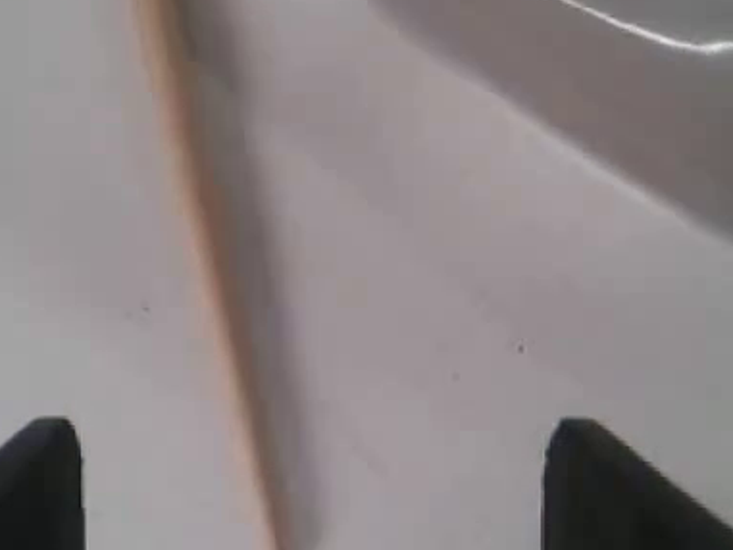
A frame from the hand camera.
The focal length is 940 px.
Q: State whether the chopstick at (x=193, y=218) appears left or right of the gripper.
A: left
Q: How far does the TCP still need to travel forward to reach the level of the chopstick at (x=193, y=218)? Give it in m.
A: 0.054
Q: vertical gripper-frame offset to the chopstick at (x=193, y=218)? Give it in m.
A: up by 0.017
